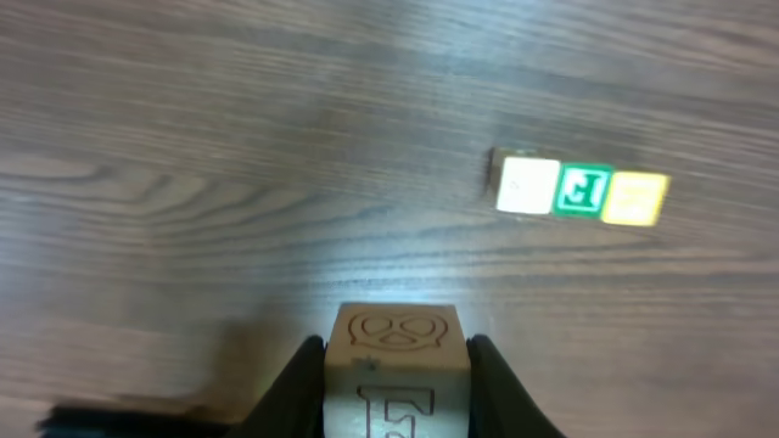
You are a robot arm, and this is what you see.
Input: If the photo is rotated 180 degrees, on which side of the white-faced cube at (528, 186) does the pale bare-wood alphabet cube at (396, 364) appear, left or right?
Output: right
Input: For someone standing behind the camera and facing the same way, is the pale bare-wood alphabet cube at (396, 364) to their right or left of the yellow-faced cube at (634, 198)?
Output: left
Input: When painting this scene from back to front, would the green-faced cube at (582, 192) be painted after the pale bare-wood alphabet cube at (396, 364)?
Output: no
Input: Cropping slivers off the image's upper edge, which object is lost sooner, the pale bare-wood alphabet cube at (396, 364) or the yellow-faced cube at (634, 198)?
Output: the yellow-faced cube
